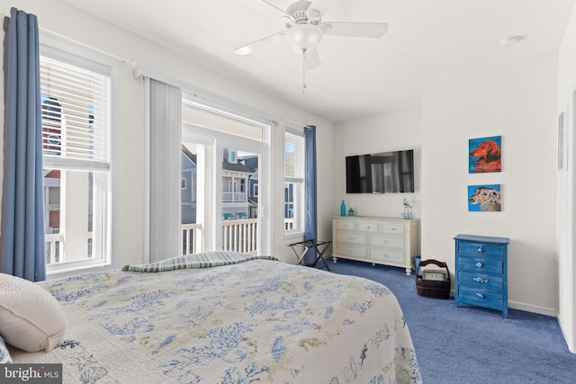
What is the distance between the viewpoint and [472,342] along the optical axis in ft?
7.64

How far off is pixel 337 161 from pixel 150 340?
5.03 m

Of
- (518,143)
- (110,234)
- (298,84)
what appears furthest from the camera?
(298,84)

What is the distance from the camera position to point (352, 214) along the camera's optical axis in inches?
211

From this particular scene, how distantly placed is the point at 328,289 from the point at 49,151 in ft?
7.47

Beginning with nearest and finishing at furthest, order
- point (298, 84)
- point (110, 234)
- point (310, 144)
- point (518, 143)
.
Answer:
point (110, 234)
point (518, 143)
point (298, 84)
point (310, 144)

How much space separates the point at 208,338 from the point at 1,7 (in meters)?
2.57

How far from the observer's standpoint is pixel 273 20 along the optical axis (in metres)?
2.37

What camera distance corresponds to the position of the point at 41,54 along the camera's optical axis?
2.11 meters

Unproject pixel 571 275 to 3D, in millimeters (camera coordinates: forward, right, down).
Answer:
(2148, 2132, 630)

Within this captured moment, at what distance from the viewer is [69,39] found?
2.21 m

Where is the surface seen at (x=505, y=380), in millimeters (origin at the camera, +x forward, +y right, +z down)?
(1841, 1402, 1220)

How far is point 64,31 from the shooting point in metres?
2.19

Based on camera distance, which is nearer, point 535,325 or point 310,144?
point 535,325

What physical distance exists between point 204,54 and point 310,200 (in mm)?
2710

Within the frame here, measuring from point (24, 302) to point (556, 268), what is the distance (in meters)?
3.95

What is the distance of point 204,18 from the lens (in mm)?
2381

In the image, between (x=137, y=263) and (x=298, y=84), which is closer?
(x=137, y=263)

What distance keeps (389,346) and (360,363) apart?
10.7 inches

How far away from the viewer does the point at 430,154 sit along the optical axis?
3.55m

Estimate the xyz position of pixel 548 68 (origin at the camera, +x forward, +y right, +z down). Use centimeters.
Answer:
(292, 266, -126)

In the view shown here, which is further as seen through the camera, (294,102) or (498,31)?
(294,102)

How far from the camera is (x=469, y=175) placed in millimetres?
3291
